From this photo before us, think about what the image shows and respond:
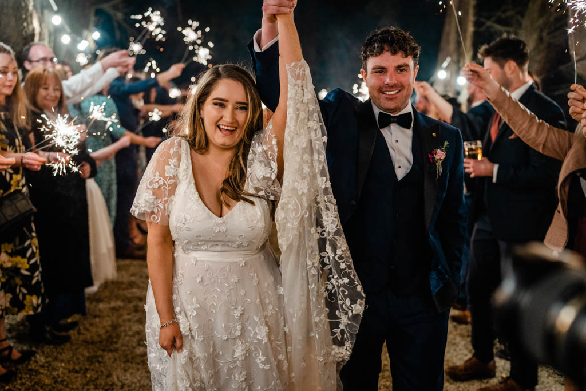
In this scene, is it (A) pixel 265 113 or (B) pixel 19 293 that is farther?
(B) pixel 19 293

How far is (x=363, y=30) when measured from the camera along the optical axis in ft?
16.0

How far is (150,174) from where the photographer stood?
1.70 m

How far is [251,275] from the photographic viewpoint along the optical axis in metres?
1.72

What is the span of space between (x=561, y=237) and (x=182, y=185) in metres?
1.71

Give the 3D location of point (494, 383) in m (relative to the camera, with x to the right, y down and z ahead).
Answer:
(1.21, 1.13, 2.63)

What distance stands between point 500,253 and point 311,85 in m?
1.84

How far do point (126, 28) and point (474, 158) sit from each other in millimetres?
3535

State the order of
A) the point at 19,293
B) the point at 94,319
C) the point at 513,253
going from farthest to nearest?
1. the point at 94,319
2. the point at 19,293
3. the point at 513,253

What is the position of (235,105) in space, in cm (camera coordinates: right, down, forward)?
(-23, -37, 178)

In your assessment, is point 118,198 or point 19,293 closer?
point 19,293

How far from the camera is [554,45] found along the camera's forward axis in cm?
283

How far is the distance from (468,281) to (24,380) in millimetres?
2822

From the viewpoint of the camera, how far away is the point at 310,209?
1663 millimetres

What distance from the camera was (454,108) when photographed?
3500 millimetres

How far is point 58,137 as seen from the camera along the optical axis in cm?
248

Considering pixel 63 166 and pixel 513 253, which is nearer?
pixel 513 253

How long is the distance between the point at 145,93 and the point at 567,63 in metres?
3.74

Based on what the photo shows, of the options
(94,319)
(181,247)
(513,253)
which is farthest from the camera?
(94,319)

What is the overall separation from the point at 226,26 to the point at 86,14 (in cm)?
138

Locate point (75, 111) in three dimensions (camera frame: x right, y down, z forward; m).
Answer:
(-1.44, -0.55, 2.91)

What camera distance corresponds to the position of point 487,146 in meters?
2.98

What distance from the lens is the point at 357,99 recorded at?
1900 mm
